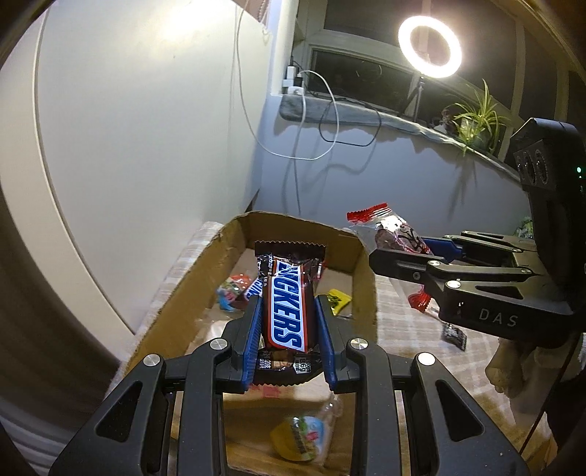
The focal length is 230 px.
i need the depth for the open cardboard box seen at (x=366, y=278)
Use cm. No need to be exact. Leave out the unit. 23
Estimate the distance from the camera to the yellow wrapper seen at (x=339, y=300). Use cm. No need to be exact. Leave out the unit. 25
Range to the small dark packet seen at (x=454, y=335) in cm? No need to be exact. Leave out the unit. 22
how far apart the small dark packet seen at (x=454, y=335) and the open cardboard box seen at (x=366, y=278)
Use cm. No need to be exact. Leave out the unit. 16
Let me know the depth of the spot at pixel (x=237, y=261). Use cm. No need to be exact. Leave out the unit. 29
